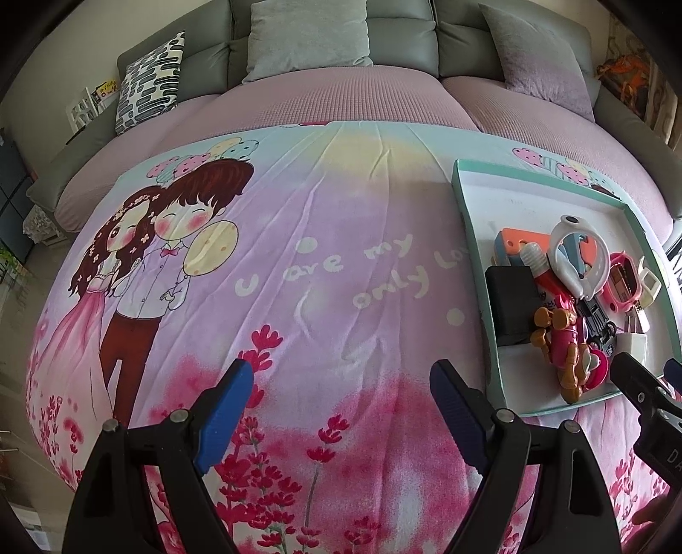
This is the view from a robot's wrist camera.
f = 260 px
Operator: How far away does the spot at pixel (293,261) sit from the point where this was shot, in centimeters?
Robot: The distance between the lens and the spot at pixel (293,261) is 21.5 cm.
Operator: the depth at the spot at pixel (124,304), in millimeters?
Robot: Relative to the camera, the spot at pixel (124,304) sits at a depth of 209 mm.
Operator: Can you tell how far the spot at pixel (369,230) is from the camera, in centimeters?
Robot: The spot at pixel (369,230) appears at a camera distance of 22.3 cm.
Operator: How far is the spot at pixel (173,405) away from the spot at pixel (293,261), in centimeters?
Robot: The straight-line distance between the spot at pixel (173,405) and the spot at pixel (293,261) is 15.4 cm.
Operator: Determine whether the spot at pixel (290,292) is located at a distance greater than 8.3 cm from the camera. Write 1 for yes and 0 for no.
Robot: 1
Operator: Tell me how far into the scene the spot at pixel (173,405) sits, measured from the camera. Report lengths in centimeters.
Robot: Measured from the camera, the spot at pixel (173,405) is 15.9 cm away.
